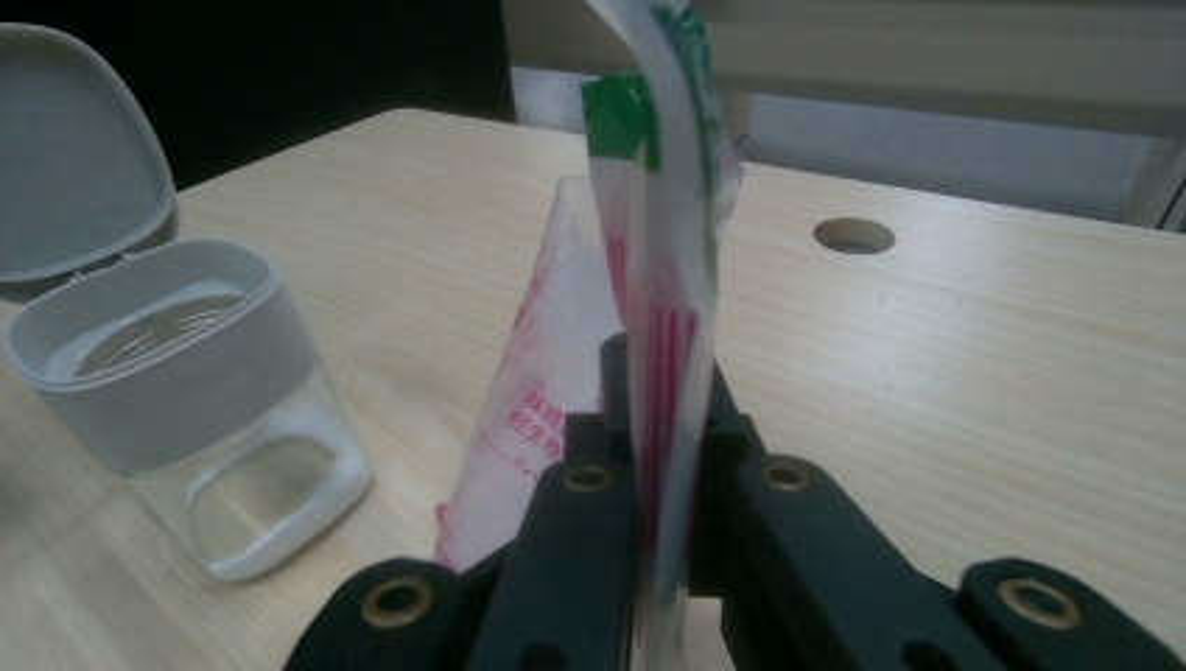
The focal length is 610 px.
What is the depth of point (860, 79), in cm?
145.7
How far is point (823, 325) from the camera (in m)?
0.318
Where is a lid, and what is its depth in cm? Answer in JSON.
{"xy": [88, 194], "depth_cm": 21.2}
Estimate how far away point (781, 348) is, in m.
0.307
